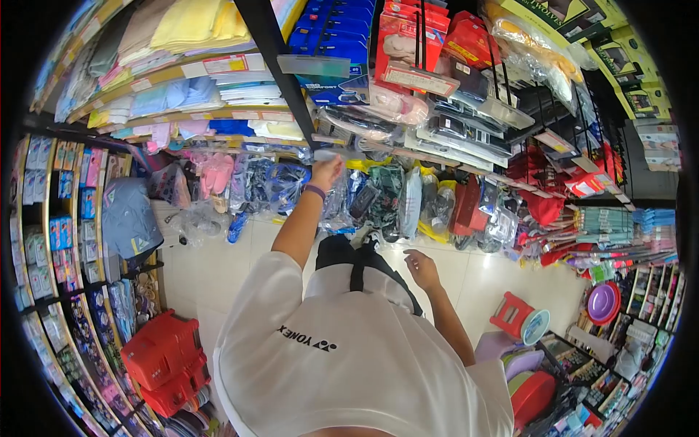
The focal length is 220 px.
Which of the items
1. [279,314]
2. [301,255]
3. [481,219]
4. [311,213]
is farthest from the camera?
[481,219]

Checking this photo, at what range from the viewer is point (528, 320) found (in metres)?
1.167

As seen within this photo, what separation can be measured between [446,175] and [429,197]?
0.190m

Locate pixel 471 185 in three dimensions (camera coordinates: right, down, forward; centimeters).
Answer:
(58.6, -17.3, 96.5)

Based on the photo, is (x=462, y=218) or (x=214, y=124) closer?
(x=214, y=124)

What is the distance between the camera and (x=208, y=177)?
1.183 m

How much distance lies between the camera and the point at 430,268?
545 millimetres

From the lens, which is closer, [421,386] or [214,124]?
[421,386]

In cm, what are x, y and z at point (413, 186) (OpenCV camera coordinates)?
(29.3, -16.3, 100.1)

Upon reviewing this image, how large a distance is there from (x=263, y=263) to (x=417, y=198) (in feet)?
2.736

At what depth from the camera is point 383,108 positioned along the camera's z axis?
1.602 ft

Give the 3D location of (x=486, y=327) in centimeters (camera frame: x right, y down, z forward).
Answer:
(122.8, 95.4, 157.6)

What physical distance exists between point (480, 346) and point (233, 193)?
2.311 meters

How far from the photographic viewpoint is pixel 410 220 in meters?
1.063

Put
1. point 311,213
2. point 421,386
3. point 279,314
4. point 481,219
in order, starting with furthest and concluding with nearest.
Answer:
point 481,219, point 311,213, point 279,314, point 421,386

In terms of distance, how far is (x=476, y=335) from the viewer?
5.465 feet

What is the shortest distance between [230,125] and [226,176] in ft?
2.076

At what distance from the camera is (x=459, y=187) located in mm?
1037

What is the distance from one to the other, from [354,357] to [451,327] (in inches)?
12.62

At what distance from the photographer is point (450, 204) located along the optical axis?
3.417ft

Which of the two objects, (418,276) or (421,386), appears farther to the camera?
(418,276)

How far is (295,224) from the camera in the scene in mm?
472

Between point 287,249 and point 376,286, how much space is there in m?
0.226
